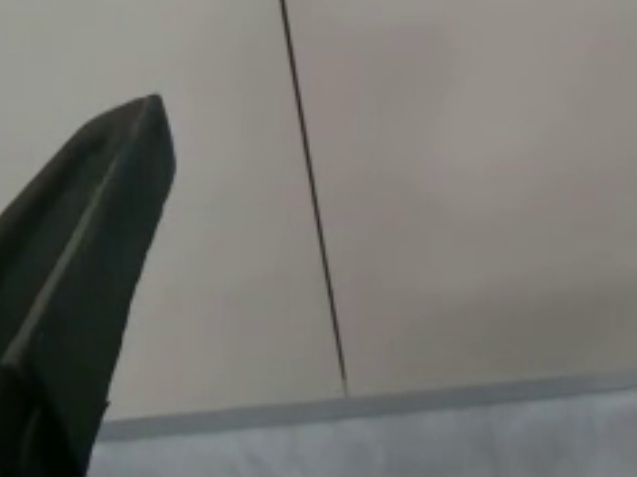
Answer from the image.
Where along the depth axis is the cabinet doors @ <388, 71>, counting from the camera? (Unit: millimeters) 470
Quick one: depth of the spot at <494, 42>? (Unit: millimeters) 458
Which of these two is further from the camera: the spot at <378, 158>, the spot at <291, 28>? spot at <378, 158>
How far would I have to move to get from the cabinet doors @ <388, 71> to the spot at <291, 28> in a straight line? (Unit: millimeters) 58
